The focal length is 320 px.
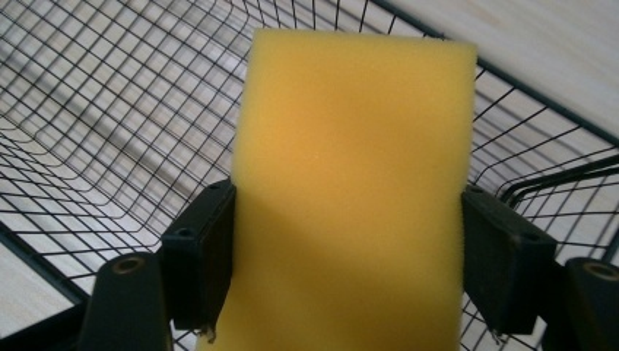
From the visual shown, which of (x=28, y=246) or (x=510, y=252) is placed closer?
(x=510, y=252)

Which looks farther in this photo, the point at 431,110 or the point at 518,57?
the point at 518,57

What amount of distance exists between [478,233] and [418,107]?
0.111 ft

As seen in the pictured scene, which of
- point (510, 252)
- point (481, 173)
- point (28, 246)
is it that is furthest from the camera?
point (481, 173)

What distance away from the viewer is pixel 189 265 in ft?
0.210

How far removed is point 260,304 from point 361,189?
0.040 m

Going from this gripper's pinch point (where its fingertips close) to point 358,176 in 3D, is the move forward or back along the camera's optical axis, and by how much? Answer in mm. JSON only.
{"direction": "back", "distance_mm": 32}

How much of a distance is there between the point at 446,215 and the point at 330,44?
5.4 cm

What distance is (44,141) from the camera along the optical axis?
0.195 metres

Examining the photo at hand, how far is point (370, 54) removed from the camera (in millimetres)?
83

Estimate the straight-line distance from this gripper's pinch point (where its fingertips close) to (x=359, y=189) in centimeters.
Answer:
3.2

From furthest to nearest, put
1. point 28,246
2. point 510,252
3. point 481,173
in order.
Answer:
1. point 481,173
2. point 28,246
3. point 510,252

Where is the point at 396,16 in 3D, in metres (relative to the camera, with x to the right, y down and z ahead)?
(0.034, -0.061, 0.121)

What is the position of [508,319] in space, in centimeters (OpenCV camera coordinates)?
(4.2, 3.1, 6.7)

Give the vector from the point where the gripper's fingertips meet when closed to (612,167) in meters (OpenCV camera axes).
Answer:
(0.109, -0.010, 0.010)

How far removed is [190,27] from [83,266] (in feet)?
0.522

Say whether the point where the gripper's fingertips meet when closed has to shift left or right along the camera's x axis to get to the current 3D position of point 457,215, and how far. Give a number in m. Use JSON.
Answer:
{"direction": "right", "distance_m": 0.029}

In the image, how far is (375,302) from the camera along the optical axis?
0.079 m

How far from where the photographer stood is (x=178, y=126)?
19.2cm

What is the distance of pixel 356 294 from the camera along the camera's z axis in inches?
3.15

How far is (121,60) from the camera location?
7.95 inches

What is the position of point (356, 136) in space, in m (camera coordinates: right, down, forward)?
(0.012, -0.010, 0.081)

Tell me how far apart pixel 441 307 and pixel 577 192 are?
157 millimetres

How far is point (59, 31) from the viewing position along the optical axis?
207 mm

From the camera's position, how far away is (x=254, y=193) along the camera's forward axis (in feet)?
0.274

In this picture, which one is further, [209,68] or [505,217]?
[209,68]

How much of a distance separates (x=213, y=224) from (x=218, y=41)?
166 mm
